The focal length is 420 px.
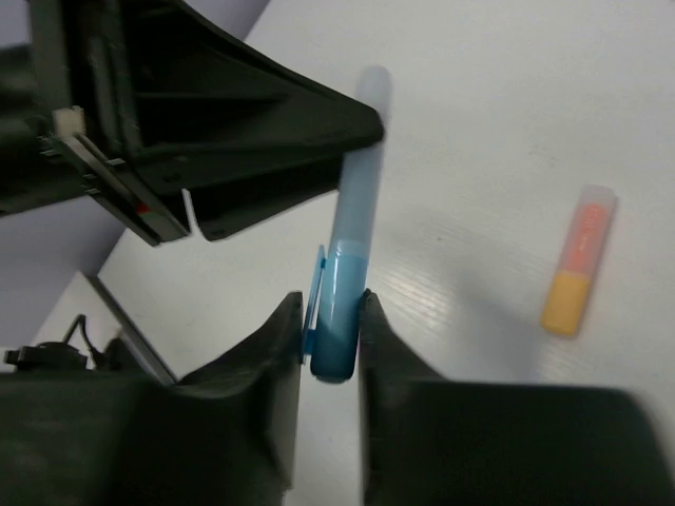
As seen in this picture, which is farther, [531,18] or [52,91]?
[531,18]

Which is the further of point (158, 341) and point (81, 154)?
point (158, 341)

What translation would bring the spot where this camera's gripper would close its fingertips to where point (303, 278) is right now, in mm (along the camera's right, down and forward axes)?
(-41, 12, 293)

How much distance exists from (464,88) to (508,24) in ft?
0.262

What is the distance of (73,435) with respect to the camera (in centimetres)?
3.1

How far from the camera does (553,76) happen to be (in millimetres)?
375

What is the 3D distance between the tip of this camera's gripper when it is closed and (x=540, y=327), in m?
0.222

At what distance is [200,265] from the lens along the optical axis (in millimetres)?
538

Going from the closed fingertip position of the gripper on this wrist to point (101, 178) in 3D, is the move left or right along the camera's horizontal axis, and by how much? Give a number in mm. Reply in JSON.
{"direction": "left", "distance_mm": 70}

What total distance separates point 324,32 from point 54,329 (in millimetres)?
626

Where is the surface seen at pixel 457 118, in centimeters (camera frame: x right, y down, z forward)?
(11.0, -13.1, 41.3)

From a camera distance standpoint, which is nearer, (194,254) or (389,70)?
(389,70)

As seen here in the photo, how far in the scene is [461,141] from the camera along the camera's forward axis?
0.401 meters

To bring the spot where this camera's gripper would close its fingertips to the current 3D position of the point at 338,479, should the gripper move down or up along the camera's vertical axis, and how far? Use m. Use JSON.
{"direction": "down", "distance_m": 0.174}

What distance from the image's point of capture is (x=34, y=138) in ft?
0.438

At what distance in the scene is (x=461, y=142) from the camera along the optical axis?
400 mm

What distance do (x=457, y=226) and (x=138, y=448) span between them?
1.183 ft

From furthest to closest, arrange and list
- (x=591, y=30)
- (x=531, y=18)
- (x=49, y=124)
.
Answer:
(x=531, y=18), (x=591, y=30), (x=49, y=124)

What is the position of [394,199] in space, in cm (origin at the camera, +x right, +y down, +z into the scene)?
(4.8, -5.1, 41.7)

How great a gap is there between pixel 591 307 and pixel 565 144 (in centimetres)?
14.0

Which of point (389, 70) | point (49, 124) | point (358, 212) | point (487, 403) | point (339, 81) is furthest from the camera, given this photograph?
point (339, 81)

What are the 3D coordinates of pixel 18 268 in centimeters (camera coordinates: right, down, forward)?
(-50.4, 2.8, 62.8)

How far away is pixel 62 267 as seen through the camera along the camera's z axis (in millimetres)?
670

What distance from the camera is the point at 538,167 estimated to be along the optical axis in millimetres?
352

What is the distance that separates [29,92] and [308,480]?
1.142 ft

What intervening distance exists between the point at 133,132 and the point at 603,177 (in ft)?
1.094

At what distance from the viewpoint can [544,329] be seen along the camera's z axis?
11.69 inches
